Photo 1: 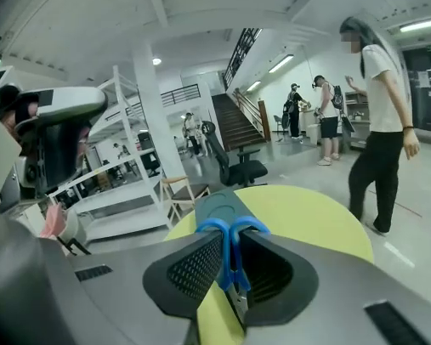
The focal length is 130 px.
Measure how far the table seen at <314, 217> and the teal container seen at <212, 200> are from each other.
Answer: 0.33 m
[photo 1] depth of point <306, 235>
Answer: 0.26 m
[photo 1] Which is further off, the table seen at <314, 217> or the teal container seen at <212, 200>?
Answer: The teal container
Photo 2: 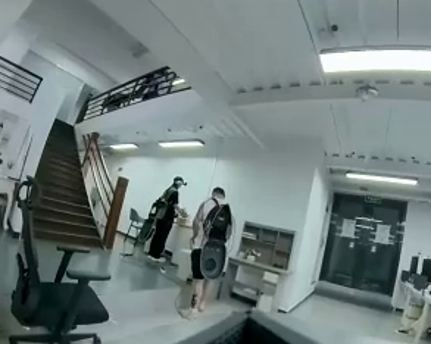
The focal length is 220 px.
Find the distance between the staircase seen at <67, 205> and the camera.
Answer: 3.50 m
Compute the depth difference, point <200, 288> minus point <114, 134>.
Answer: -2.76 m
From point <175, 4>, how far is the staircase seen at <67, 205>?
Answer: 3.42 m
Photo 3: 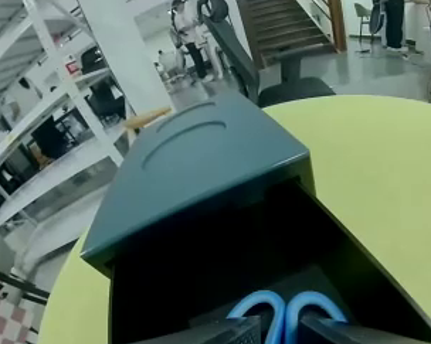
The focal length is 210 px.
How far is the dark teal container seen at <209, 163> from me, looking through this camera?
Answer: 0.14 m
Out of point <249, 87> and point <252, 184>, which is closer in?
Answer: Point <252, 184>
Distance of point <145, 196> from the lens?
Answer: 0.14 m
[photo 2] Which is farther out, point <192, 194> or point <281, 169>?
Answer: Point <192, 194>
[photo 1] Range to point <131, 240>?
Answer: 1.43 m
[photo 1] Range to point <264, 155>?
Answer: 2.27 m
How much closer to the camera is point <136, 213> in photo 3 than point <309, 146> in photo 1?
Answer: 1.92 m
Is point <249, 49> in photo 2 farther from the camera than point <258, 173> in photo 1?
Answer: Yes
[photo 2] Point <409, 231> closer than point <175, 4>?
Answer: No
